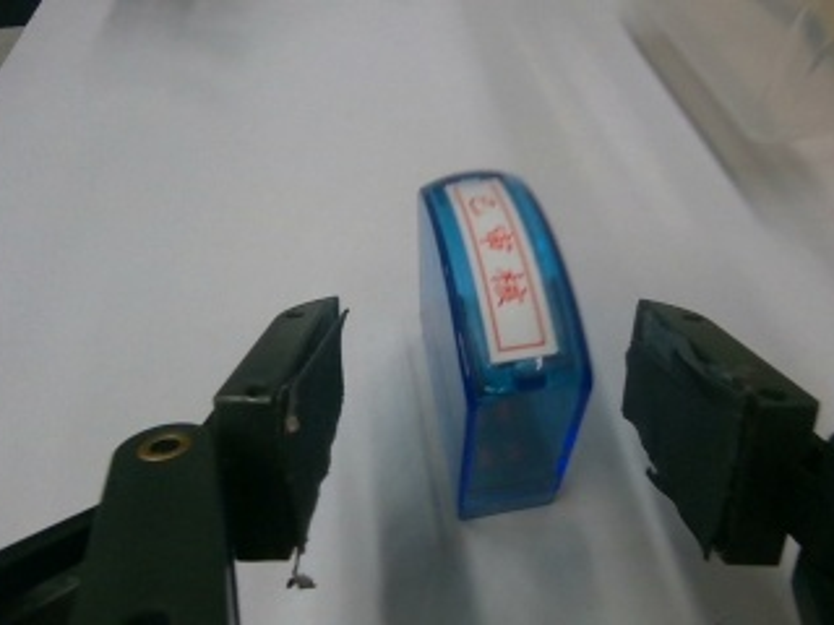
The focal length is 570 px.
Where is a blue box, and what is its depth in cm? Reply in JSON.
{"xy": [501, 319], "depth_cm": 8.5}
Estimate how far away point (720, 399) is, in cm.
7.2
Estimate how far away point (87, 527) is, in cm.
6.2
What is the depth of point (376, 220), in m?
0.178
